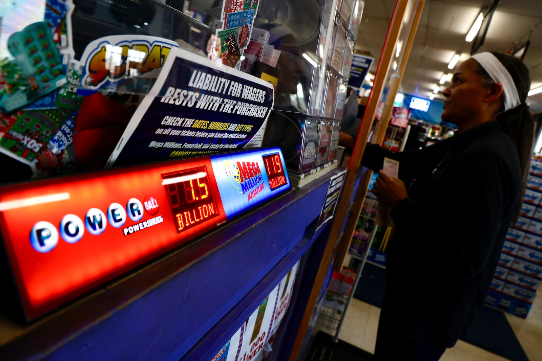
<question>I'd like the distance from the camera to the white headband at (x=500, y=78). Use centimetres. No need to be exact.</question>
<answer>The white headband at (x=500, y=78) lies at roughly 106 centimetres from the camera.</answer>
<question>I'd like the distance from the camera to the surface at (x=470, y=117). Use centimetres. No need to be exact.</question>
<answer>The surface at (x=470, y=117) lies at roughly 114 centimetres from the camera.</answer>
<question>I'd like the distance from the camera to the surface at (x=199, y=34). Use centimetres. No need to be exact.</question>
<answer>The surface at (x=199, y=34) lies at roughly 48 centimetres from the camera.</answer>
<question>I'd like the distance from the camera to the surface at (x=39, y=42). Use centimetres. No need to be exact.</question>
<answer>The surface at (x=39, y=42) lies at roughly 33 centimetres from the camera.</answer>
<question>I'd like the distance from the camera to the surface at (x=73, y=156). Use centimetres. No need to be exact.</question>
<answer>The surface at (x=73, y=156) lies at roughly 39 centimetres from the camera.</answer>
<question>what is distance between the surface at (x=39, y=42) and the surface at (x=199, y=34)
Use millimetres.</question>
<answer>From the surface at (x=39, y=42) to the surface at (x=199, y=34) it is 201 millimetres.</answer>
